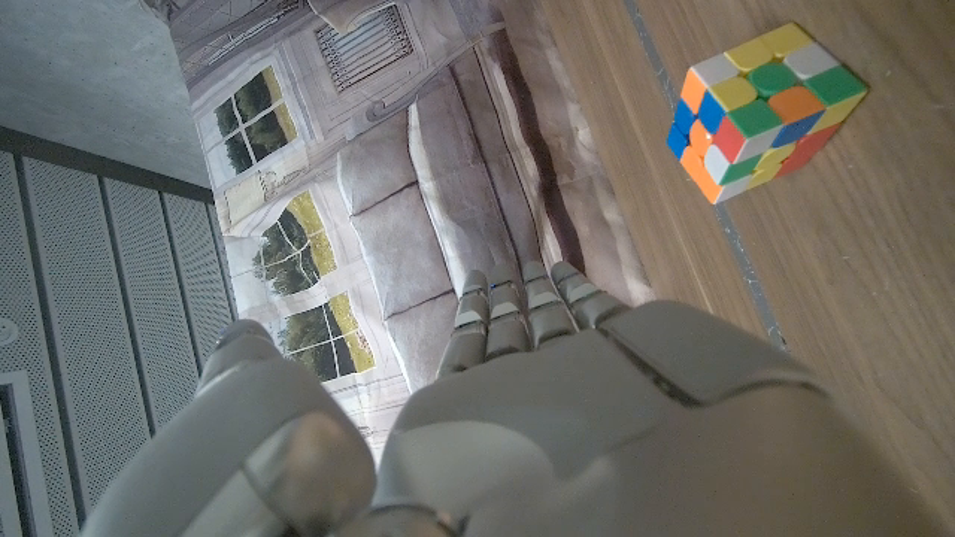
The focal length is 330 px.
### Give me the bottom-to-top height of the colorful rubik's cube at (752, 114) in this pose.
roughly 56 mm

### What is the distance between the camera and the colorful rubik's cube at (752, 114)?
roughly 167 mm

